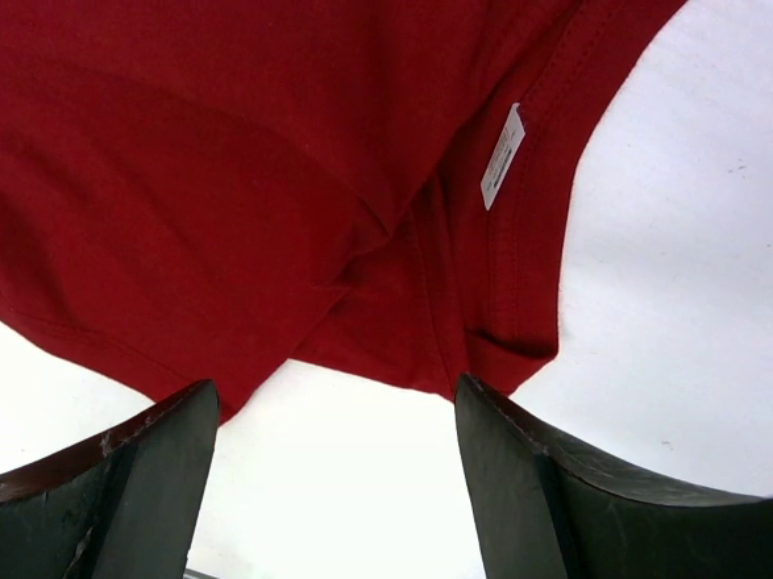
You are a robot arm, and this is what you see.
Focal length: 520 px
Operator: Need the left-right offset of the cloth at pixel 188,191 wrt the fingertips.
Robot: Roughly 5.3 centimetres left for the cloth at pixel 188,191.
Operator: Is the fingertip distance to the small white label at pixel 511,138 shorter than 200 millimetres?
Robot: Yep.
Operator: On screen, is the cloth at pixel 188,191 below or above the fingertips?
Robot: In the shot, the cloth at pixel 188,191 is above the fingertips.
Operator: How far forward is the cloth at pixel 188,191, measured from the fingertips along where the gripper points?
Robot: Around 7.4 centimetres forward.
